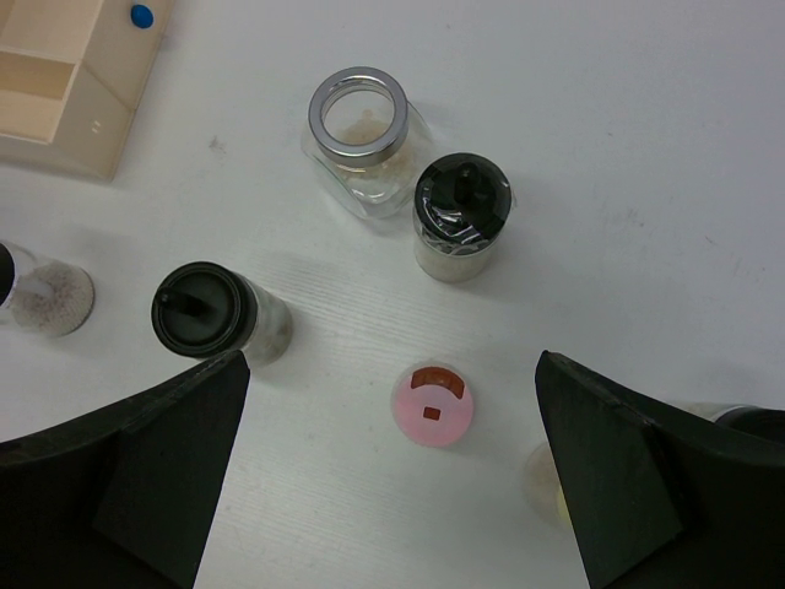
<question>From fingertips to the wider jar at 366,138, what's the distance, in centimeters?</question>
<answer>21.3</answer>
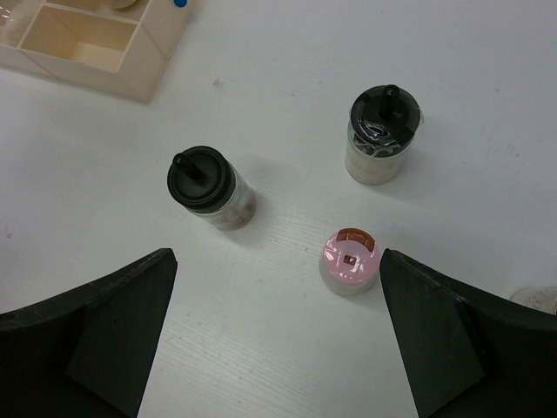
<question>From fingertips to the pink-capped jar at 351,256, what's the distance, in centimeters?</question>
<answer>14.7</answer>
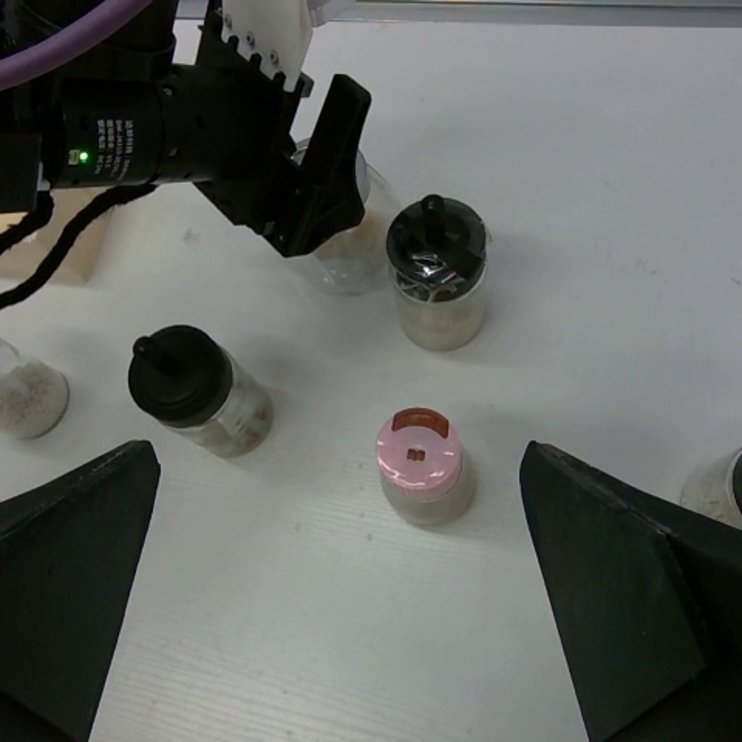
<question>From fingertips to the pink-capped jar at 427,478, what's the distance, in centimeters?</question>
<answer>18.7</answer>
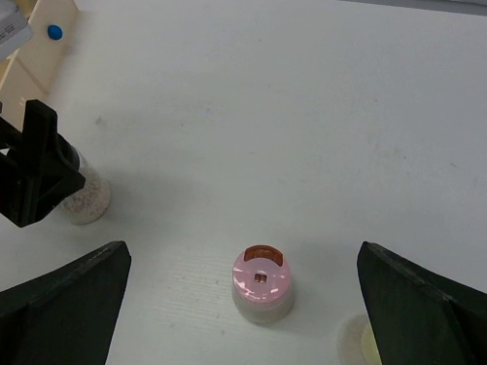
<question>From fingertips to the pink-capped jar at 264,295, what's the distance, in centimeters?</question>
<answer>15.8</answer>
